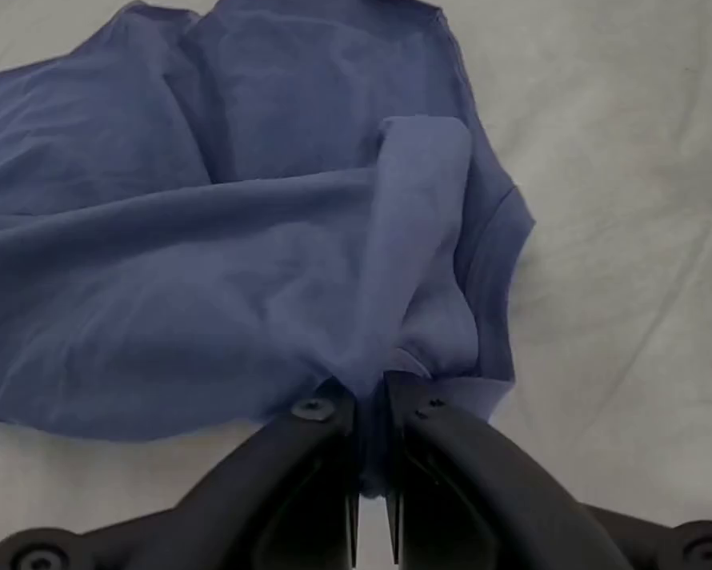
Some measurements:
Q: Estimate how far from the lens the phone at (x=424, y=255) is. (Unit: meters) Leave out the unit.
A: No phone in this image
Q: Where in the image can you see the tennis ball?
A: Not in the image
Q: Find the depth of the blue shirt at (x=143, y=234). (Unit: meters) Leave out the unit.
A: 0.193
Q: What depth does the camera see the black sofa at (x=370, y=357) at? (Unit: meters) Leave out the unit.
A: No black sofa in this image
